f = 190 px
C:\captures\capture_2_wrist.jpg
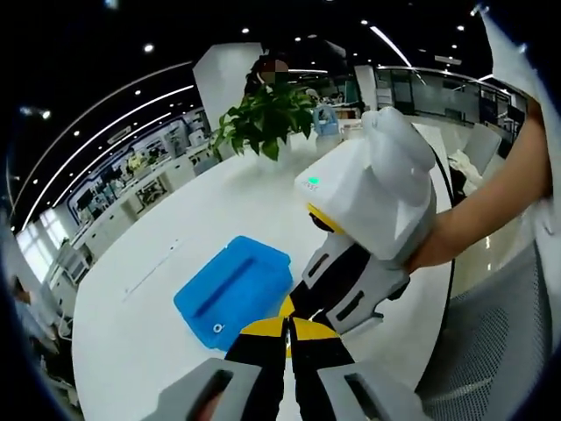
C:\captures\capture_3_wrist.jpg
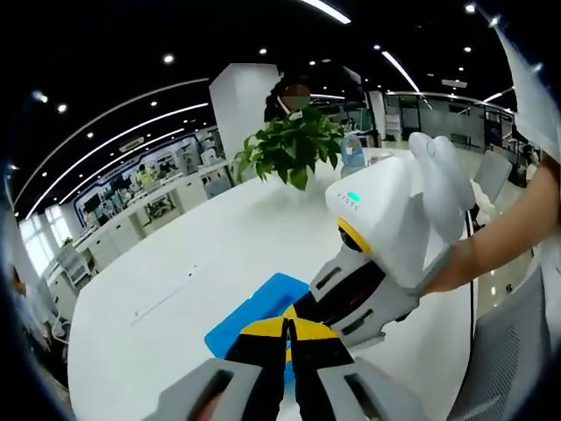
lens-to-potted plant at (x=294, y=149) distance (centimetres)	47.6
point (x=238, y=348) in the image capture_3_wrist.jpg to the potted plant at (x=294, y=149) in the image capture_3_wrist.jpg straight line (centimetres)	48.8
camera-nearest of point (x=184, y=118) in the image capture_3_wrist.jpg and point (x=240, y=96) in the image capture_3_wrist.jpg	point (x=240, y=96) in the image capture_3_wrist.jpg
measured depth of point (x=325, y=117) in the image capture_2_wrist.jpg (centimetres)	56.6
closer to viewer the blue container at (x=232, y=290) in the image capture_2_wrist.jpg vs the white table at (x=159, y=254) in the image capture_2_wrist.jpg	blue container
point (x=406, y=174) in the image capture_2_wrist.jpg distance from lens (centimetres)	6.6
